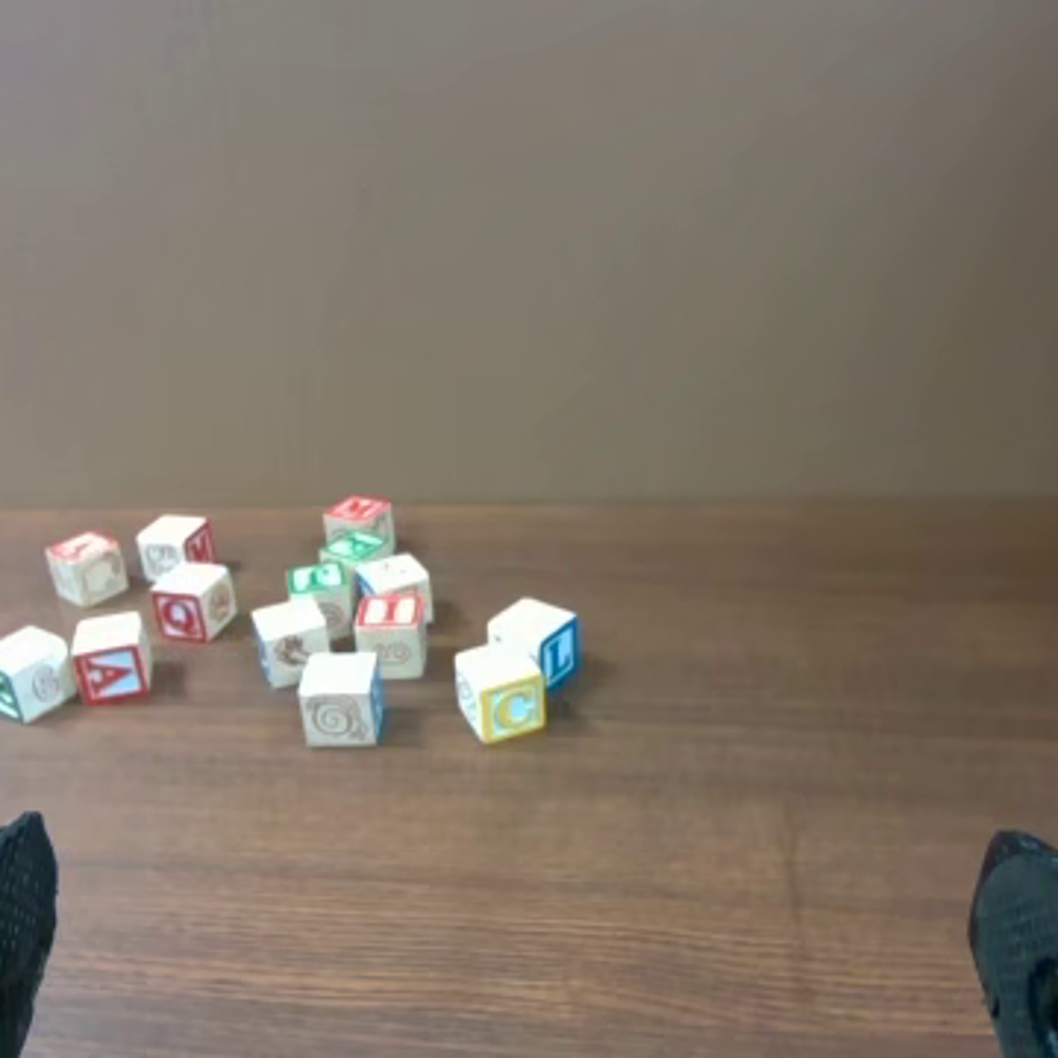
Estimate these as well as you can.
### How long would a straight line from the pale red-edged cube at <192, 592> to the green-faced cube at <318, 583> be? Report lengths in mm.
66 millimeters

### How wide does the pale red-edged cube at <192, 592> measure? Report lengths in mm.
40 millimeters

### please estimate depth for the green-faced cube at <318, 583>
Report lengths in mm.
485 millimeters

